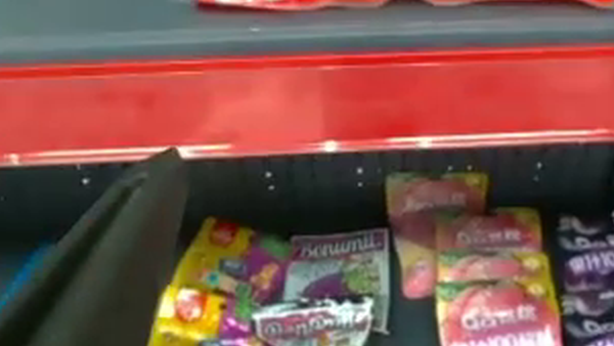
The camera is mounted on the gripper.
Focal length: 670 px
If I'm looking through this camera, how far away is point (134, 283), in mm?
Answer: ~107 mm
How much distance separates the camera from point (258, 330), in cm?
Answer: ~62.0 cm
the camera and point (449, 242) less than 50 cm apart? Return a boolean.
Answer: false
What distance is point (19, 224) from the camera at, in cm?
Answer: ~75.8 cm
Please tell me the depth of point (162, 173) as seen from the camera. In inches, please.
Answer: ~4.9 in
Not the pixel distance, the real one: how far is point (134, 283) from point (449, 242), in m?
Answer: ~0.599 m
